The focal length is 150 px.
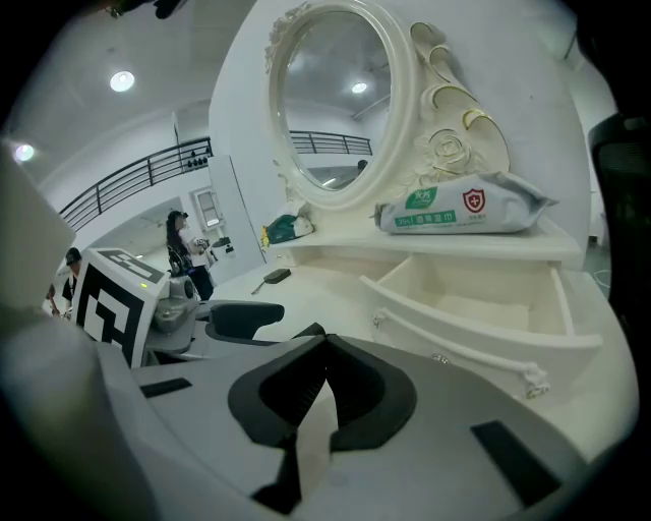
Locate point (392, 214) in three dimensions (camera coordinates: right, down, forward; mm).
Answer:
(77, -54, 168)

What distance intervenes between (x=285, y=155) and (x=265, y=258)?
4.458 ft

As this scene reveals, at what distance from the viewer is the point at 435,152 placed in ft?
0.536

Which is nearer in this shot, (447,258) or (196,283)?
(447,258)

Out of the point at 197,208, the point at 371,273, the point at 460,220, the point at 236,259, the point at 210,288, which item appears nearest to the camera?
the point at 460,220

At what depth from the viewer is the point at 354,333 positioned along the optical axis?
17.4 centimetres

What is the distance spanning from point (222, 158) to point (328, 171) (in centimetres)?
166.2

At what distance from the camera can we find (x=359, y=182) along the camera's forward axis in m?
0.301

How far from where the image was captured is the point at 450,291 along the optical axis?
154 millimetres

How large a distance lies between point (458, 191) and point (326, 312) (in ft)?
0.738

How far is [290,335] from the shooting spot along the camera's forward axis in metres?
0.205

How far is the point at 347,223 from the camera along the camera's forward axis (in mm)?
395

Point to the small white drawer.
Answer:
(478,305)

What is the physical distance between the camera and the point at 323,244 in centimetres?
31.4

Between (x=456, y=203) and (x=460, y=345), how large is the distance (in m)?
0.117

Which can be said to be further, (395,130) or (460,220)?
(395,130)

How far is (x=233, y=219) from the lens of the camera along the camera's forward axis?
147.7 cm

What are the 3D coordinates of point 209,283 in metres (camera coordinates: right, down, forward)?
(-1.519, 0.300, 1.702)
